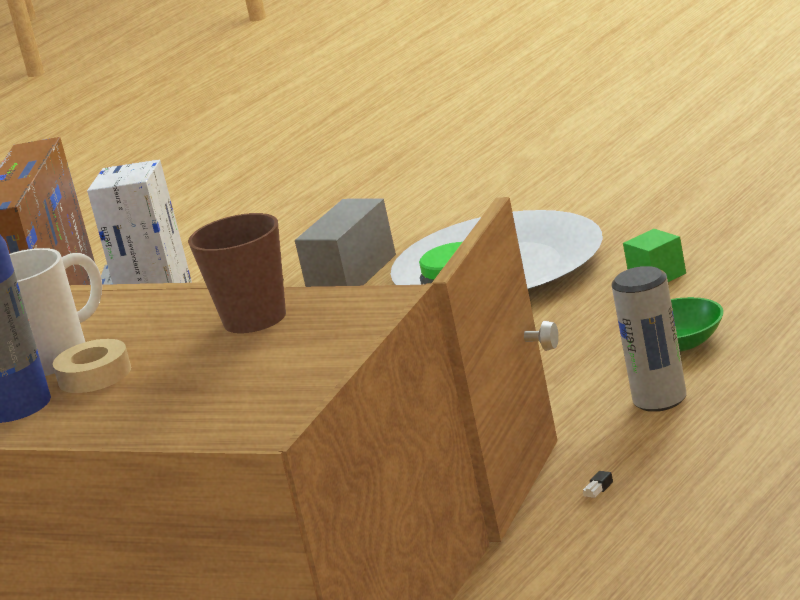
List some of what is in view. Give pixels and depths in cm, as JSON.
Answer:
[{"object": "block", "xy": [346, 244], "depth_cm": 261.1}]

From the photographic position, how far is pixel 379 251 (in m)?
2.678

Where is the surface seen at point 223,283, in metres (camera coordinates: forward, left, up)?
(1.893, 0.146, 0.014)

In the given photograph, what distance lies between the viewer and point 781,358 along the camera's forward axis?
88.72 inches

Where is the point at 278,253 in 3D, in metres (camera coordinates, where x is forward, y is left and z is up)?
(1.907, 0.102, 0.039)

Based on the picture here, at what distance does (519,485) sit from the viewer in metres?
2.077

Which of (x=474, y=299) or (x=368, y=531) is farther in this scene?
(x=474, y=299)

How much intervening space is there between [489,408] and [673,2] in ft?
5.072

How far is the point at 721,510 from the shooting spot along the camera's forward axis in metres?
2.004

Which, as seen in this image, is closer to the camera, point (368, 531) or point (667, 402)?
point (368, 531)

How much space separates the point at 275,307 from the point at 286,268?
0.833 m

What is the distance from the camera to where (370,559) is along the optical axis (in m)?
1.816

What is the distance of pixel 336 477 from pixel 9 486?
10.48 inches

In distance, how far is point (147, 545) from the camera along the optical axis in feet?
5.854

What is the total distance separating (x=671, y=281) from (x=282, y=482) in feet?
2.887

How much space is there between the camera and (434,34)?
3524 mm

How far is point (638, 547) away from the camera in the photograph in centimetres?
197.4

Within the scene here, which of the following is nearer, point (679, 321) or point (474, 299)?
point (474, 299)
